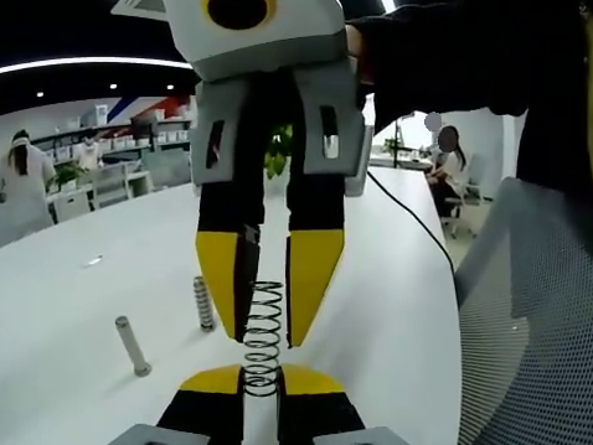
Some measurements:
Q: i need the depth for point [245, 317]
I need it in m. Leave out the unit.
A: 0.105
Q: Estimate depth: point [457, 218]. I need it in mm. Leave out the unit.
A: 2726
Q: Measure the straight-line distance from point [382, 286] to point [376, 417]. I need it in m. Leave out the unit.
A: 0.191
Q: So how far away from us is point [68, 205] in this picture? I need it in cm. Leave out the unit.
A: 199.0
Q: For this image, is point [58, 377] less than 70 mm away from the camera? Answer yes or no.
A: no
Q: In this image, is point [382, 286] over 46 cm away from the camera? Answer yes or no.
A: no
